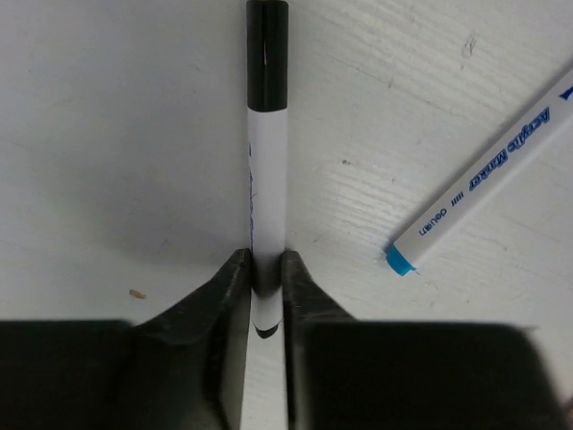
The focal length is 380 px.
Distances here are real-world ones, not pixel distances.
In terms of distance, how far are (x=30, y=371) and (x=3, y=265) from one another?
0.15 m

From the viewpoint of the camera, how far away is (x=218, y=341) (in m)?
0.07

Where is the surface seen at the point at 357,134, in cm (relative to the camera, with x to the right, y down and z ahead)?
(2.4, -2.7, 12.9)

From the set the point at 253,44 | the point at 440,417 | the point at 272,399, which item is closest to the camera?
the point at 440,417

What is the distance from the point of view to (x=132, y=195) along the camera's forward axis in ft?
0.45

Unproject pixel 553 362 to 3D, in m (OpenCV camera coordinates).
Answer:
(0.126, 0.069, 0.177)

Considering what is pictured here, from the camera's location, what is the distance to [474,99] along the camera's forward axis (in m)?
0.12

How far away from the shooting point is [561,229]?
14.6 centimetres

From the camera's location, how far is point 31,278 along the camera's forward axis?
0.15 m

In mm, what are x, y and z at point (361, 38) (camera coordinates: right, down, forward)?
(23, -54, 116)

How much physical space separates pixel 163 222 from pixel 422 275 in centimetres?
10.5

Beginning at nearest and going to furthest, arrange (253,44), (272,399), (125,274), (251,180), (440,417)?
(440,417), (253,44), (251,180), (125,274), (272,399)

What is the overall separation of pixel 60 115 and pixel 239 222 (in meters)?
0.07

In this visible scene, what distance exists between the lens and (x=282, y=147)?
0.407ft

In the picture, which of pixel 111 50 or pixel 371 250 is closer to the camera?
pixel 111 50

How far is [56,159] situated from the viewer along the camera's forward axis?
0.13 m

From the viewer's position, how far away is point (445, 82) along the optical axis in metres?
0.12

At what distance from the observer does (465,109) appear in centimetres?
12.6

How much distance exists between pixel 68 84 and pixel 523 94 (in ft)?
0.49

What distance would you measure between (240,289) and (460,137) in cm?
9.0

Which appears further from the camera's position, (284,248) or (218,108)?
(284,248)

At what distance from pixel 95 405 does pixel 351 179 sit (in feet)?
0.38

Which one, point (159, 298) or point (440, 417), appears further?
point (159, 298)
